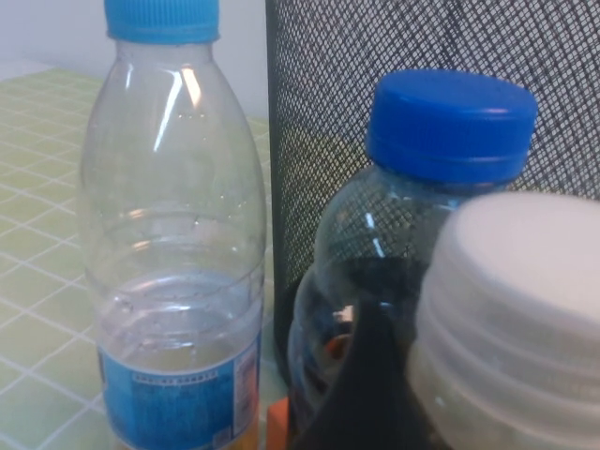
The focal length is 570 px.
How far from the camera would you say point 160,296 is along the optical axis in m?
0.18

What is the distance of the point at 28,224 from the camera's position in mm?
466

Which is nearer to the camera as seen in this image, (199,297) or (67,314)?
(199,297)

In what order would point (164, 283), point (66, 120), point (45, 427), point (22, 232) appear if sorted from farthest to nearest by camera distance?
point (66, 120) > point (22, 232) > point (45, 427) > point (164, 283)

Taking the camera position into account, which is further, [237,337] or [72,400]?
[72,400]

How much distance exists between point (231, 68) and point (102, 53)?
0.704 ft

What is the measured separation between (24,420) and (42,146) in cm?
39.2

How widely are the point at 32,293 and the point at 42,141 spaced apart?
29.5 centimetres

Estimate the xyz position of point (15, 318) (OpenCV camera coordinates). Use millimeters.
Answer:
(-181, 52, 366)

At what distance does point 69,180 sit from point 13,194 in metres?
0.05

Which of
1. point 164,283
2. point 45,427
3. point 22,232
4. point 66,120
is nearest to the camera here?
point 164,283

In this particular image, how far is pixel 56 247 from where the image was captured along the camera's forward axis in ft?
1.44

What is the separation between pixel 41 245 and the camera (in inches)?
17.36

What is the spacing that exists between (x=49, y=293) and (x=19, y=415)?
0.11m

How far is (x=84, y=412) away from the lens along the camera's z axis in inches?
11.95

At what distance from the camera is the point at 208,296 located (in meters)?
0.19

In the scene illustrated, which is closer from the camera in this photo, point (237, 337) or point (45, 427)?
point (237, 337)

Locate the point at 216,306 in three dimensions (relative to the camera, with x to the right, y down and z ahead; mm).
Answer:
(-28, 23, 191)

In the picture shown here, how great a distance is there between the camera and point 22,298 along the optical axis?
0.38 meters

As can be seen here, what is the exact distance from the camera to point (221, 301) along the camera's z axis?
7.55 inches

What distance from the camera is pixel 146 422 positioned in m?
0.20

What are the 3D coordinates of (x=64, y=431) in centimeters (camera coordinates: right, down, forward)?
(-11.9, 9.9, 29.2)

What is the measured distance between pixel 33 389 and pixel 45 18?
0.69 m
